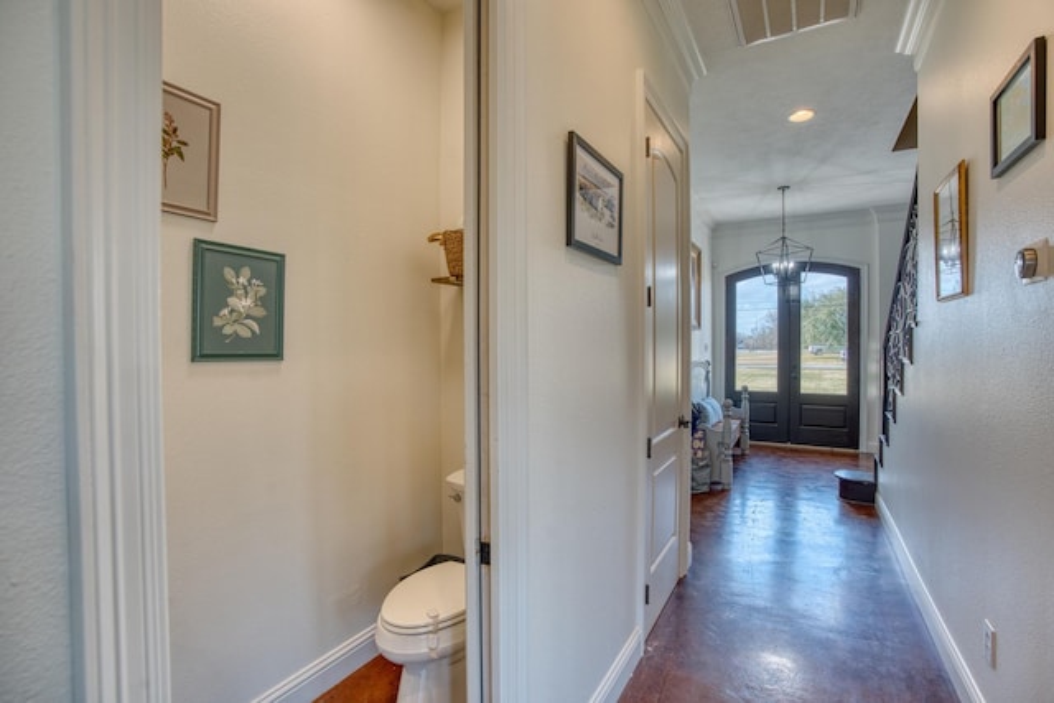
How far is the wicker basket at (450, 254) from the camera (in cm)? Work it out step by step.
Opposite edges: (455, 228), (455, 281)
Actual span ≈ 22.5 cm
Span in the image = 281 − 228 = 53 px
Focal length ≈ 510 px
Distance from the camera = focal length × actual span / span in the image = 510 × 22.5 / 53 = 216.5 cm
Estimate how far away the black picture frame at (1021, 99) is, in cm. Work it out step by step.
Opposite edges: (1043, 36), (994, 178)
Actual span ≈ 39.5 cm
Span in the image = √((1043 − 994)² + (178 − 36)²) = 150 px
Distance from the camera = focal length × actual span / span in the image = 510 × 39.5 / 150 = 134.3 cm
